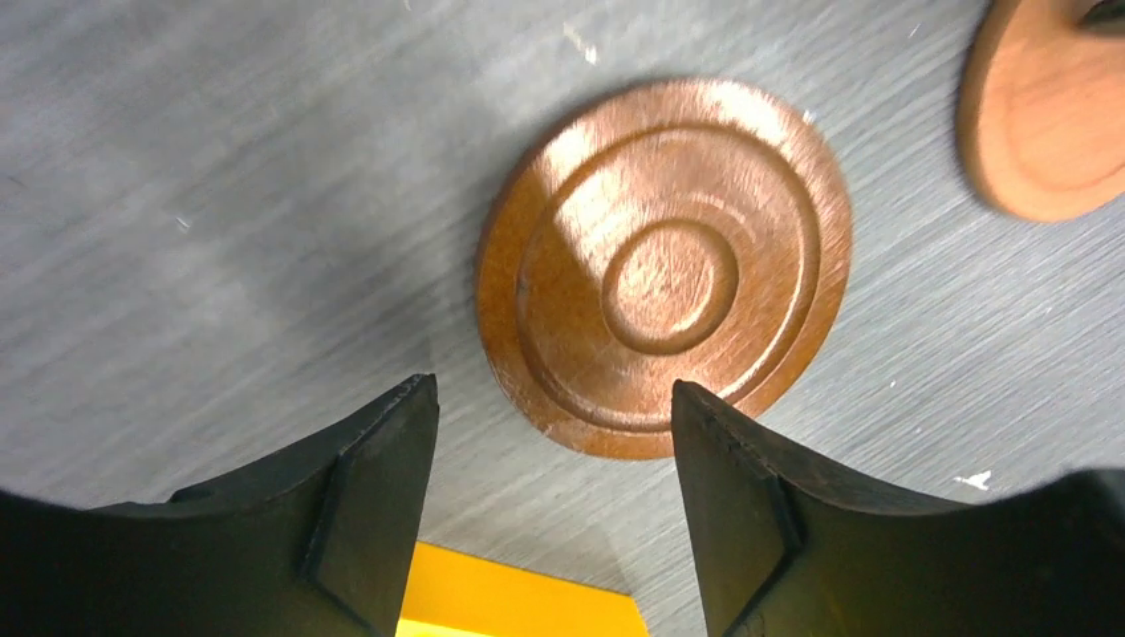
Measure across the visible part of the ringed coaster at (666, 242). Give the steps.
Actual span ~ 11.1 cm
Edge pixels: (486, 349), (844, 180)
Span in pixels = sqrt((844 - 486)**2 + (349 - 180)**2) = 396 px
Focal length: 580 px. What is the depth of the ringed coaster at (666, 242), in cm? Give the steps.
Depth = focal length * actual span / span in pixels = 580 * 11.1 / 396 = 16.3 cm
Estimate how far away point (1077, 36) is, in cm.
16.4
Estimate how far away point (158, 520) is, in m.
0.047
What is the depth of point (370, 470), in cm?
9.9
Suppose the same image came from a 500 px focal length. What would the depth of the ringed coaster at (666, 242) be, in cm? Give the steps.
Depth = focal length * actual span / span in pixels = 500 * 11.1 / 396 = 14.0 cm
